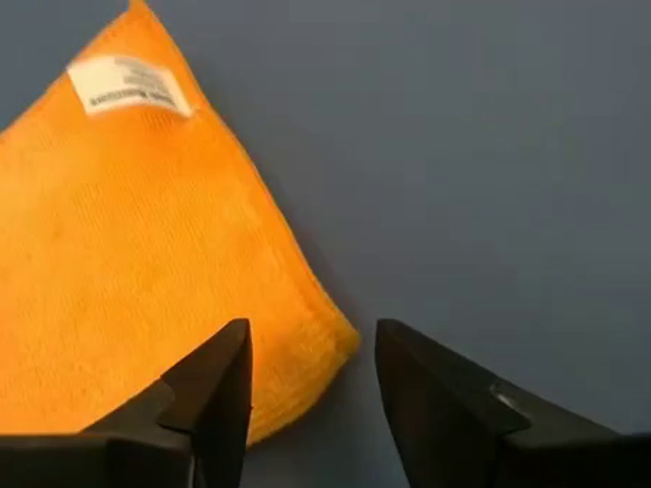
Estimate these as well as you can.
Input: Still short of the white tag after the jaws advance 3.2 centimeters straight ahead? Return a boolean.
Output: True
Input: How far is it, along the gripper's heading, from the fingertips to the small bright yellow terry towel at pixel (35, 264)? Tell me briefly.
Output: 4.8 centimeters forward.
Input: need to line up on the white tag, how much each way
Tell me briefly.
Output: Just 6.1 centimeters left and 5.9 centimeters up.
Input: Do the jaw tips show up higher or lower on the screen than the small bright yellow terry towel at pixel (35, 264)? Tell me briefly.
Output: In the photo, the jaw tips appear lower than the small bright yellow terry towel at pixel (35, 264).
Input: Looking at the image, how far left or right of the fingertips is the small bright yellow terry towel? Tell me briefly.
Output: That's 8.9 centimeters left.
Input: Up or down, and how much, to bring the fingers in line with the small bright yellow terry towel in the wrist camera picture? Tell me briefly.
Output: 0.2 centimeters up.
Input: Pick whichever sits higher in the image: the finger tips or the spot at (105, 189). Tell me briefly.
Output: The spot at (105, 189) is higher in the image.
